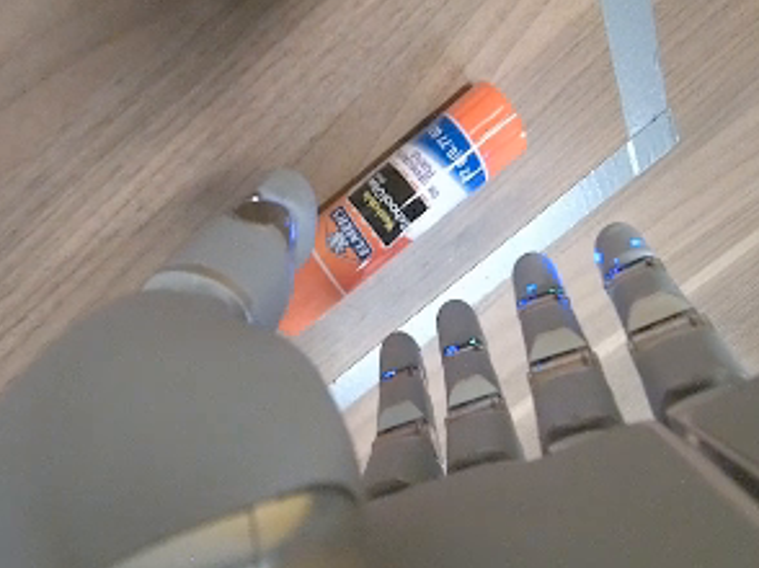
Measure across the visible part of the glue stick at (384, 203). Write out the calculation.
Physical span ≈ 2.5 cm
Opposite edges: (365, 180), (414, 239)
Apparent span = √((414 - 365)² + (239 - 180)²) = 77 px
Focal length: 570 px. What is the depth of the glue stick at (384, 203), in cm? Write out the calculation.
Depth = focal length × physical span / apparent span = 570 × 2.5 / 77 = 18.5 cm
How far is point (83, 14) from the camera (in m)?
0.16
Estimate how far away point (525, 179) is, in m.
0.23
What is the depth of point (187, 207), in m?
0.20
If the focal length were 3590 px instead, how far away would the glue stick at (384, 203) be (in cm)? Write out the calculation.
Depth = focal length × physical span / apparent span = 3590 × 2.5 / 77 = 116.6 cm
